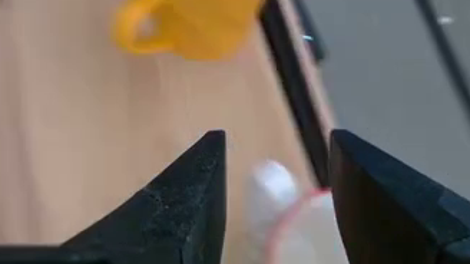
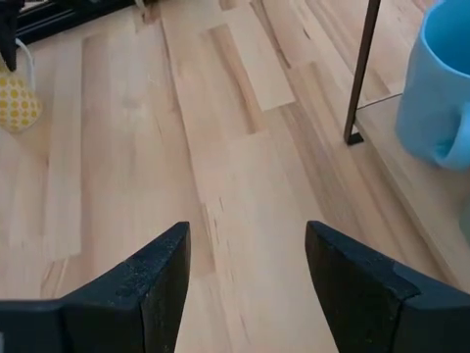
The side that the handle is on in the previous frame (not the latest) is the left.
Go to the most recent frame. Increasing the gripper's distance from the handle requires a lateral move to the left.
